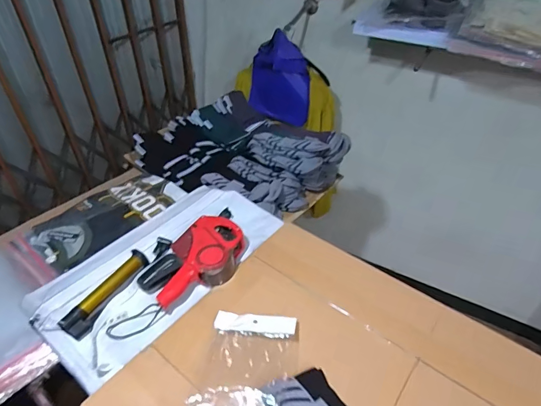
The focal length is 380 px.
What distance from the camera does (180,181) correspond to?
1111mm

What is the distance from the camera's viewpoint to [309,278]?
0.774 m

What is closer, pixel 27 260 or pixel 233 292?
pixel 233 292

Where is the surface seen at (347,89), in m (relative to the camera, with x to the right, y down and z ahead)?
(0.342, -0.506, 1.683)

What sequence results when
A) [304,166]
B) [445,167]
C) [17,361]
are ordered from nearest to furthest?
[17,361], [304,166], [445,167]

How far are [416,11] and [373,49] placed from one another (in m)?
0.356

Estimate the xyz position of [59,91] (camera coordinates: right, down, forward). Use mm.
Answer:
(-967, -511, 1730)

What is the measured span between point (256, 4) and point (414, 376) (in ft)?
5.286

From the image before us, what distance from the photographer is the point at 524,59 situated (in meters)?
0.960

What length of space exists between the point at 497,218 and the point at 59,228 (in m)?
1.635

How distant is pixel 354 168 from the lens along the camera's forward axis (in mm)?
1875

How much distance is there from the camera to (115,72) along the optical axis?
1860 millimetres

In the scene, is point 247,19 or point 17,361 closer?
point 17,361

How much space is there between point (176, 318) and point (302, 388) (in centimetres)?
26.1

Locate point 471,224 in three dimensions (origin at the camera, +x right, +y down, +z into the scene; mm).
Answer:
(903, 97, 1691)

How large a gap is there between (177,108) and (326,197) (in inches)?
41.86

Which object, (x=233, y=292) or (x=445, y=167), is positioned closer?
(x=233, y=292)

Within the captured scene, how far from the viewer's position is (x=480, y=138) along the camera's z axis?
1540 millimetres

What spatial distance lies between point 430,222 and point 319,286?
1230mm

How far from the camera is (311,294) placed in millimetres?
753

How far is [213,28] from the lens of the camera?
188.1 centimetres

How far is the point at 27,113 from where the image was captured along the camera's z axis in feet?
5.529

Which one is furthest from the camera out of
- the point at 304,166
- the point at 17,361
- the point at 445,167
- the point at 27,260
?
the point at 445,167
